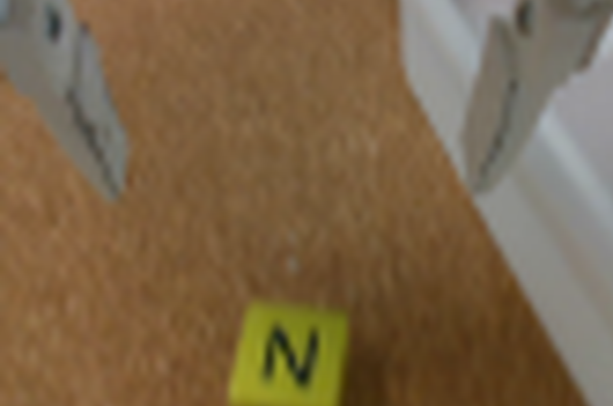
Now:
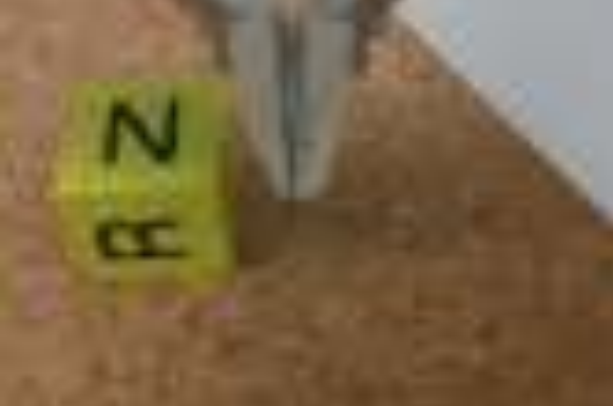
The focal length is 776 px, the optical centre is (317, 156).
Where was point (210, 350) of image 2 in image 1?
out of view
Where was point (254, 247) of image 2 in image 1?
out of view
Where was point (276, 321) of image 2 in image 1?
out of view
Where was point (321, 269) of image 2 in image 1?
out of view
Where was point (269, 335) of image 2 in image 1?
out of view
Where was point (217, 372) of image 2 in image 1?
out of view
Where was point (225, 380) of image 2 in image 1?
out of view
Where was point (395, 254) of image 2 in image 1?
out of view
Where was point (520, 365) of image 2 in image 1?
out of view
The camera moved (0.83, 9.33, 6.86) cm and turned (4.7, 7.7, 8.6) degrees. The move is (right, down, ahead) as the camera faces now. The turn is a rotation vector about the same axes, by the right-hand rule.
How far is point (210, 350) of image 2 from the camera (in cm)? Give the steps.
Match in image 1: out of view, so can't triangulate
Depth by eye ≈ 17.3 cm
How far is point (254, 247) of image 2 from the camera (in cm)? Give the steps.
Match in image 1: out of view, so can't triangulate
Depth by eye ≈ 19.2 cm
